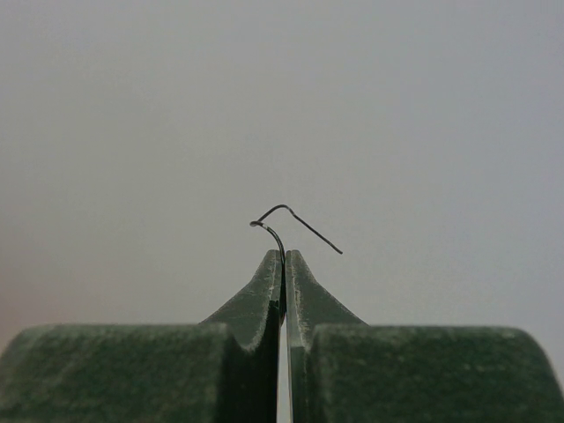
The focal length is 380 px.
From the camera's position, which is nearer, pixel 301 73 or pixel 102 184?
pixel 301 73

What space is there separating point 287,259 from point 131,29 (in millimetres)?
345

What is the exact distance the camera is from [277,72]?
36.4 cm

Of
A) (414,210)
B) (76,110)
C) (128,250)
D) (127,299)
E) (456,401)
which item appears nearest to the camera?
(456,401)

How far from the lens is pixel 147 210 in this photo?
46.3cm

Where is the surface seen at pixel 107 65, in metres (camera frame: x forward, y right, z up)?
(0.397, -0.180, 0.150)

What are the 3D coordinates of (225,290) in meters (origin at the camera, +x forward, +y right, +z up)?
(0.489, -0.072, -0.101)

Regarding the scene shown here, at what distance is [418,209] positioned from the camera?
39.3cm

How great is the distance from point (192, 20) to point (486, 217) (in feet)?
1.13

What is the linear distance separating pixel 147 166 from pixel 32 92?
15.2 centimetres

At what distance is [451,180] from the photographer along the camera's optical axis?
0.37 meters

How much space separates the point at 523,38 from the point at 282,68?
0.674 feet

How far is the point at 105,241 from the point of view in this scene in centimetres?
49.8

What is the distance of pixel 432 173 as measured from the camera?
0.38 meters

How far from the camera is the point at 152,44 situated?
377 mm

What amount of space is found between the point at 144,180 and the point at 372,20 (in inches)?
11.55

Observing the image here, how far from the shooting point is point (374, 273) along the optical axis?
435 mm

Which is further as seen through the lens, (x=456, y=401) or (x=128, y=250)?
(x=128, y=250)

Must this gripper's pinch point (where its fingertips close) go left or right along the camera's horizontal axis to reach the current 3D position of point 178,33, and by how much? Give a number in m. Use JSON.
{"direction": "left", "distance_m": 0.099}

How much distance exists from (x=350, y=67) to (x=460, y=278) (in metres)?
0.25

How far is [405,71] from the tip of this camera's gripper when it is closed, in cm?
26.4

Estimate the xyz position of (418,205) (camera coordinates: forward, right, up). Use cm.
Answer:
(39.2, 14.0, 0.6)

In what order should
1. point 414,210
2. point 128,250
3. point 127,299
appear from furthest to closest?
point 127,299 → point 128,250 → point 414,210

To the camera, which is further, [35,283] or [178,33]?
[35,283]

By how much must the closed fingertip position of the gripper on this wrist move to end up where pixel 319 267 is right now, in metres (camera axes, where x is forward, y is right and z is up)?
(0.296, 0.043, -0.048)

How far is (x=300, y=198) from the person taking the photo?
16.35 inches

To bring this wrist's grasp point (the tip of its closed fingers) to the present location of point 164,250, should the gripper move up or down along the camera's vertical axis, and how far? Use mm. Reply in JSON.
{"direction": "down", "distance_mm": 32}
